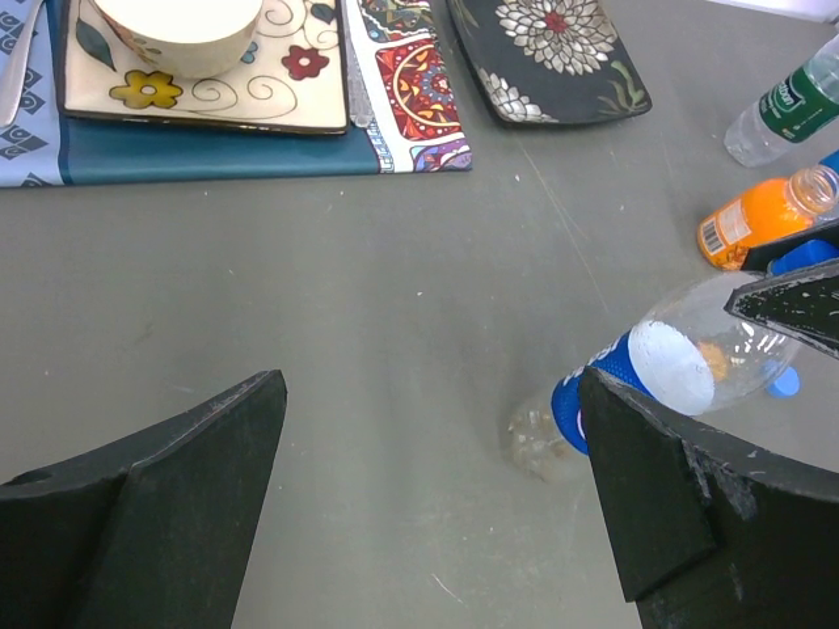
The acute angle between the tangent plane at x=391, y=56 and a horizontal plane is 10 deg.
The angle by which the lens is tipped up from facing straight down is 25 deg.
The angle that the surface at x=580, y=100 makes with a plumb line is 86 deg.
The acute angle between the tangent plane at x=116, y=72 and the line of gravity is 85 deg.
